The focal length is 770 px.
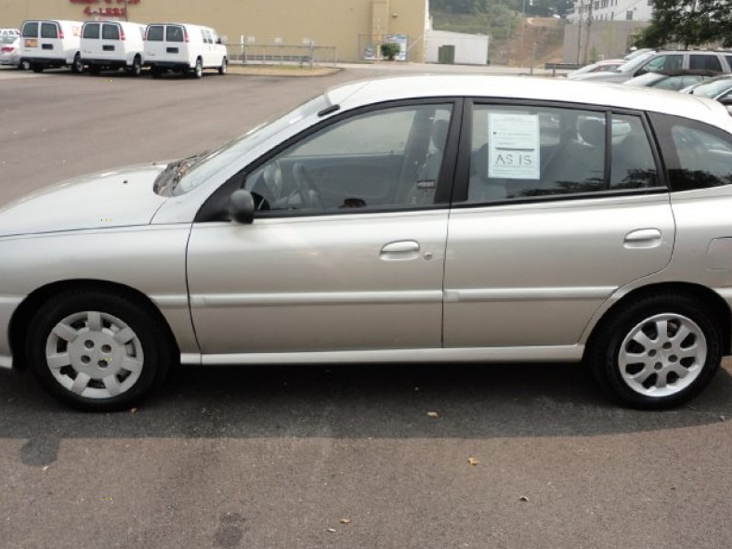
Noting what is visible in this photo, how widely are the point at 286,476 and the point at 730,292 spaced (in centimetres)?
237

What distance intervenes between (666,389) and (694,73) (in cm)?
1381

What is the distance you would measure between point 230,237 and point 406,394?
1.31 meters

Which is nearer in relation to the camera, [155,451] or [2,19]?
[155,451]

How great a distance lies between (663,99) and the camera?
4094 millimetres

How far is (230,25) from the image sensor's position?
60.7 metres

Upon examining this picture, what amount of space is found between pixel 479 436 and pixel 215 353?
1369mm

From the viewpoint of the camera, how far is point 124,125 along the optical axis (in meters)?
15.3

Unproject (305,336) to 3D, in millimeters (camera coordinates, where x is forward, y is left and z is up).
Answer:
(3830, 300, -307)

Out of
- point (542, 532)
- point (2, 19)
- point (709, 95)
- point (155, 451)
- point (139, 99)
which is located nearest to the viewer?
point (542, 532)

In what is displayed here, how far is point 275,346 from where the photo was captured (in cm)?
386

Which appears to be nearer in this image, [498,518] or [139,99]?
[498,518]

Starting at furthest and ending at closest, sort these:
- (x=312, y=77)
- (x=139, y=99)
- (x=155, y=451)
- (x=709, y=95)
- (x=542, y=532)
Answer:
1. (x=312, y=77)
2. (x=139, y=99)
3. (x=709, y=95)
4. (x=155, y=451)
5. (x=542, y=532)

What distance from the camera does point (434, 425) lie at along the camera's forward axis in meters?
3.88

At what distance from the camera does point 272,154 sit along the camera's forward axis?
3.79 m

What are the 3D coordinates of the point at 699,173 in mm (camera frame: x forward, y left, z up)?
(3889, -1717, 521)

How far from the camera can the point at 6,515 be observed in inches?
124

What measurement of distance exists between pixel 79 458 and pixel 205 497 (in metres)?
0.70

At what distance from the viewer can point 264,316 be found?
377 centimetres

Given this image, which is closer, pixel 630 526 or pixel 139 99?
pixel 630 526

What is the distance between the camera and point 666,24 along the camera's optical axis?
32829 mm

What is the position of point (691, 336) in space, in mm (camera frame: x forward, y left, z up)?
(3951, -1690, -323)

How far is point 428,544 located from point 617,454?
45.5 inches
